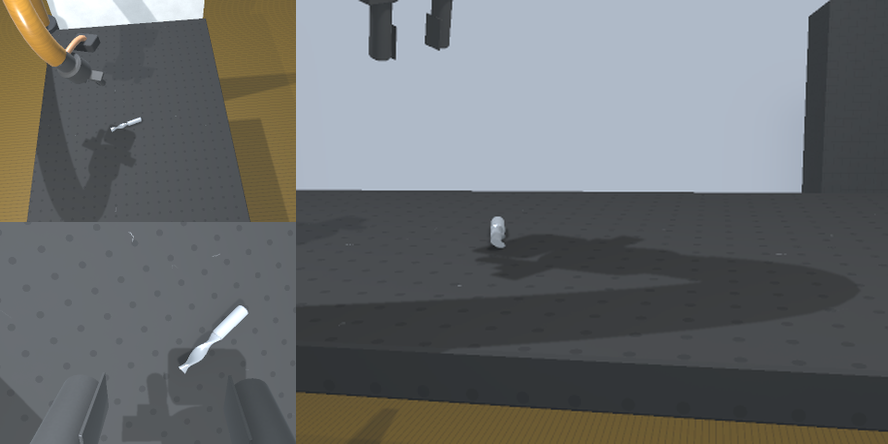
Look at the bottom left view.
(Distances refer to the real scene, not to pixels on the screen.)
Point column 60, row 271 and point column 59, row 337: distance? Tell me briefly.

Roughly 0.061 metres in a straight line.

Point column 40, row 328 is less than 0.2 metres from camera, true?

No.

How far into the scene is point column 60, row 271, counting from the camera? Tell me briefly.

The depth is 0.233 metres.

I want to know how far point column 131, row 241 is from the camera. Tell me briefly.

Approximately 0.236 metres.

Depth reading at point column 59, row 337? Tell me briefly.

0.242 metres.

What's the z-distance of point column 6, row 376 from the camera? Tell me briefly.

0.242 metres or so.

